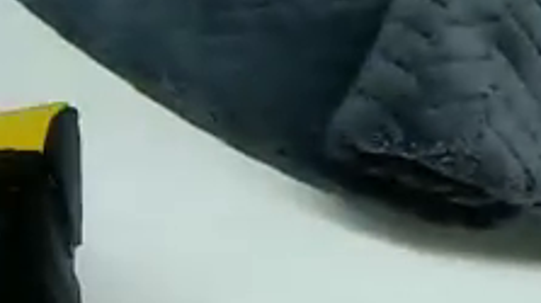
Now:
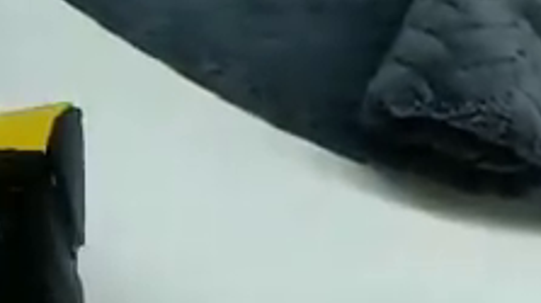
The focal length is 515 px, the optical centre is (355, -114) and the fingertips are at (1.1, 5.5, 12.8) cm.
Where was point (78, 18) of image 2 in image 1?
[40, 27]
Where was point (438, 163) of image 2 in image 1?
[405, 194]
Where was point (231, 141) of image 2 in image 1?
[194, 163]
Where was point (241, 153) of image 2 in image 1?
[205, 176]
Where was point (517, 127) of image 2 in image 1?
[487, 168]
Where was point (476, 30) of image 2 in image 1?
[448, 63]
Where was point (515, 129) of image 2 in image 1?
[484, 170]
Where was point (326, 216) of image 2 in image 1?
[290, 248]
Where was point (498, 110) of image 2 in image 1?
[468, 151]
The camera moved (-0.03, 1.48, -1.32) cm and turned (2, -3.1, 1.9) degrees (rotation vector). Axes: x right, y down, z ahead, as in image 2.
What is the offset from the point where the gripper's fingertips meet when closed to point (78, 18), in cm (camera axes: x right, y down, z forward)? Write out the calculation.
In image 1: (40, 27)
Lens distortion: too large to triangulate
Estimated depth ≈ 21.2 cm
Right of the camera ≈ -13.1 cm
Down from the camera ≈ 6.2 cm
Offset = (right, down, depth) - fingertips = (-13.1, 6.2, 21.2) - (1.1, 5.5, 12.8) = (-14.2, 0.7, 8.4) cm
Between the fingers? no
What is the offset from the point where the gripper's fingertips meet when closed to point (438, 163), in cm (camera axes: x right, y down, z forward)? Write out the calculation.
In image 1: (405, 194)
Lens distortion: too large to triangulate
Estimated depth ≈ 18.6 cm
Right of the camera ≈ 3.4 cm
Down from the camera ≈ 11.3 cm
Offset = (right, down, depth) - fingertips = (3.4, 11.3, 18.6) - (1.1, 5.5, 12.8) = (2.3, 5.8, 5.8) cm
Between the fingers? no
